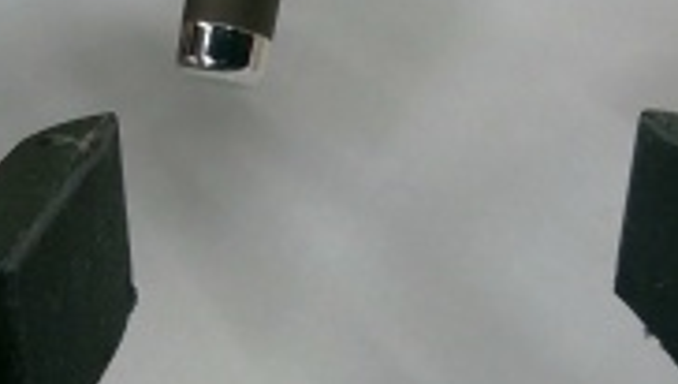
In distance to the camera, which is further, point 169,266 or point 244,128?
point 244,128

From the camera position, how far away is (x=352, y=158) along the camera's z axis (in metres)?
0.23

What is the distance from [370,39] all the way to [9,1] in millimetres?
161

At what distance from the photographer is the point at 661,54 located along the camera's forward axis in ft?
0.76

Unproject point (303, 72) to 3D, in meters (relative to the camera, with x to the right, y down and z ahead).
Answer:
(-0.011, -0.038, 0.260)

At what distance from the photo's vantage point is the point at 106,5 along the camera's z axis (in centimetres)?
31.1

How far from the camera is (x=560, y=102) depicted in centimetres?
22.8

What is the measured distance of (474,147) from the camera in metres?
0.22

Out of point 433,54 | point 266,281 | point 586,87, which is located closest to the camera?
point 266,281

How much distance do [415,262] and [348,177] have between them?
0.04 m

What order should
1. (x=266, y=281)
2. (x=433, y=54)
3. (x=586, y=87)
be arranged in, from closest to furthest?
(x=266, y=281) → (x=586, y=87) → (x=433, y=54)

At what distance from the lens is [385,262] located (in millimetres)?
203

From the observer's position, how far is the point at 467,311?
18.9cm

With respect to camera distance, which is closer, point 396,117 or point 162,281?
point 162,281

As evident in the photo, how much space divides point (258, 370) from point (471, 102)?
9.9 centimetres

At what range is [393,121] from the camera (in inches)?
9.30

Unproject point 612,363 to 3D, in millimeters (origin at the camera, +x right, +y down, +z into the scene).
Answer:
(58, 36, 173)

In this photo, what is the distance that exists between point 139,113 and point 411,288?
11.7 centimetres

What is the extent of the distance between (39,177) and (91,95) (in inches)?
7.83

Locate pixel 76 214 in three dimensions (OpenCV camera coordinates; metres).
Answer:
(-0.028, 0.002, 0.085)

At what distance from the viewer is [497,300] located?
189mm

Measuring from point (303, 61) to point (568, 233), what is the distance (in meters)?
0.11
